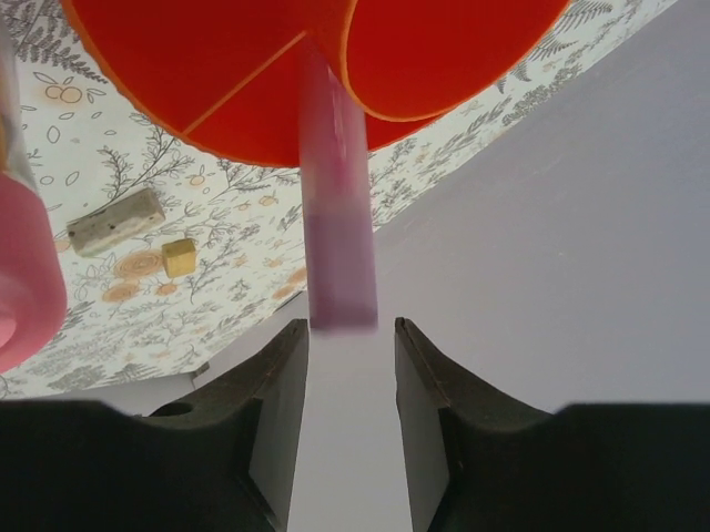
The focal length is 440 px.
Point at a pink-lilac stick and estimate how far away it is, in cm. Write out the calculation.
Pixel: (340, 221)
Edge pixels: (302, 192), (369, 188)
Span in pixels = sqrt((369 - 302)^2 + (192 - 188)^2) = 67 px
Physical span ≈ 2.2 cm
Distance = focal length * physical span / span in pixels = 440 * 2.2 / 67 = 14.4 cm
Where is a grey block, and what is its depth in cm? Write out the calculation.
Pixel: (113, 220)
Edge pixels: (71, 244), (158, 202)
Span in pixels = sqrt((158 - 71)^2 + (244 - 202)^2) = 97 px
Physical span ≈ 5.6 cm
Distance = focal length * physical span / span in pixels = 440 * 5.6 / 97 = 25.4 cm
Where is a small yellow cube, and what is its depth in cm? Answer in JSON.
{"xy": [179, 257], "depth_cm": 32.4}
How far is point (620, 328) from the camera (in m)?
0.41
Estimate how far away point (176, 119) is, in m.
0.11
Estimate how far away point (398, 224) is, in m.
0.52
